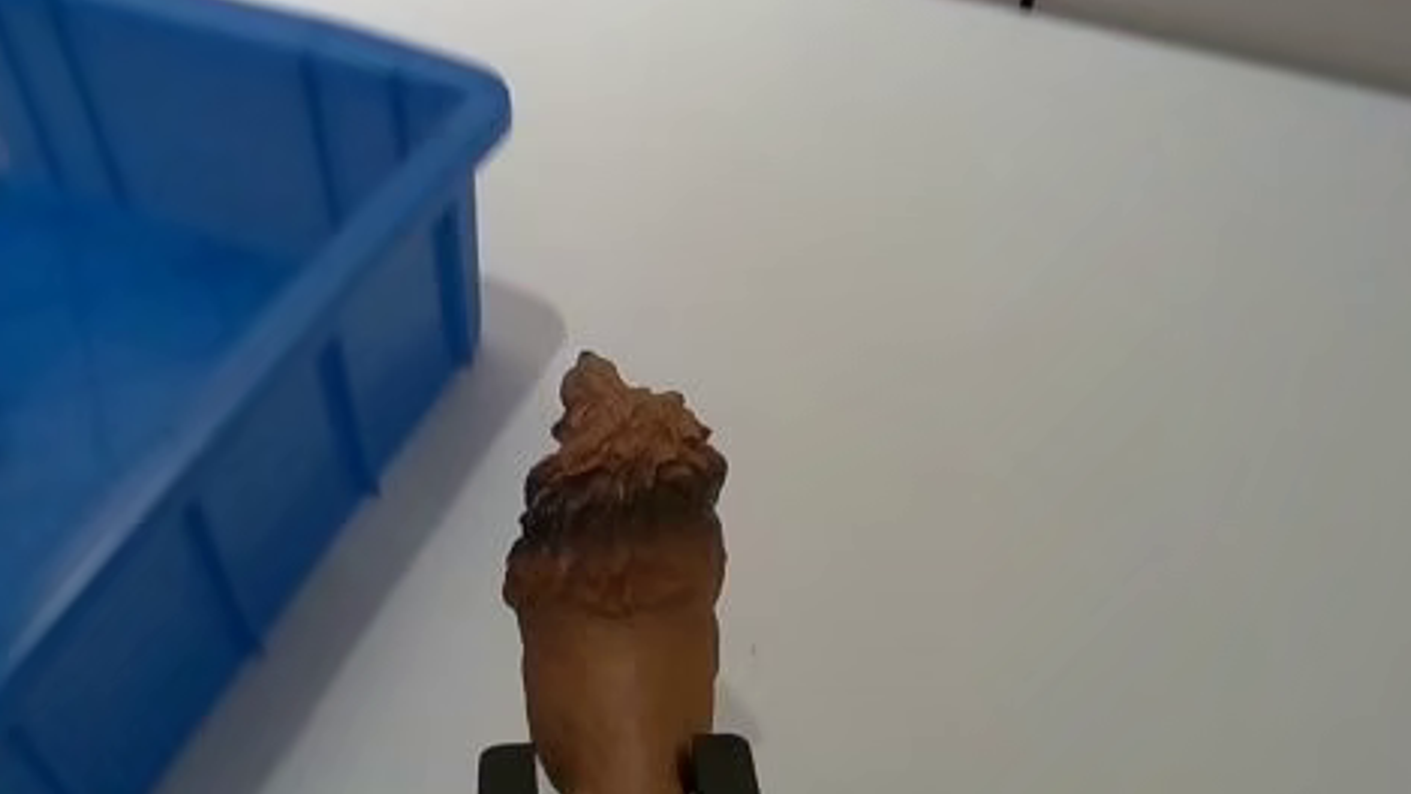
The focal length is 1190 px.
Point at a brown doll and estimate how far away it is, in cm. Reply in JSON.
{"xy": [618, 563], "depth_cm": 16.3}
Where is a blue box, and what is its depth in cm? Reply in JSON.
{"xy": [182, 206], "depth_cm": 32.5}
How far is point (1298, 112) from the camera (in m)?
0.374
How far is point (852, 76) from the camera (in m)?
0.389
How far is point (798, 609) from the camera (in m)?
0.259
